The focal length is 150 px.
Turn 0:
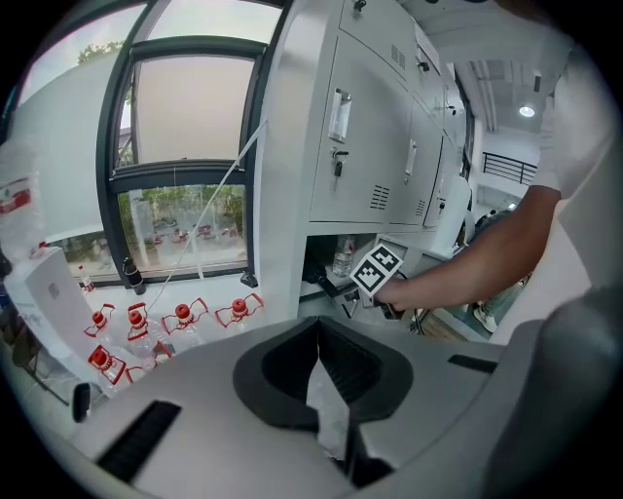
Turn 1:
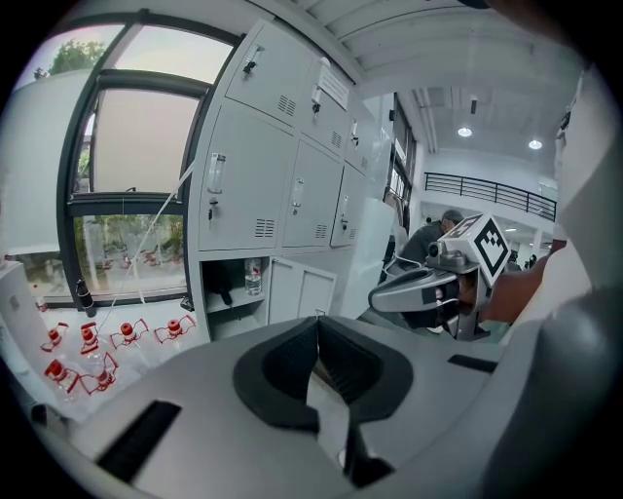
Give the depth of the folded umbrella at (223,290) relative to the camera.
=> It's roughly 55.2 cm from the lens.
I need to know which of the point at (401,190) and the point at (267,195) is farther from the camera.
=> I think the point at (401,190).
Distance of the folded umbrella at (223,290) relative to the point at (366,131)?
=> It's about 119.2 cm.
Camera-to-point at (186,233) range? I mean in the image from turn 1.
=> Estimated at 81.1 cm.
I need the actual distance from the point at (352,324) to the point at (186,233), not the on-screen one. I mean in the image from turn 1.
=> Around 115.1 cm.
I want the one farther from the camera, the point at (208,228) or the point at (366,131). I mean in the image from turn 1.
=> The point at (366,131) lies farther out.
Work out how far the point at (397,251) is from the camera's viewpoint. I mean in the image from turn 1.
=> 146.7 cm from the camera.
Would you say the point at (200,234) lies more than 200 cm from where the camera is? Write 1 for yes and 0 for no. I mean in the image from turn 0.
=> 0
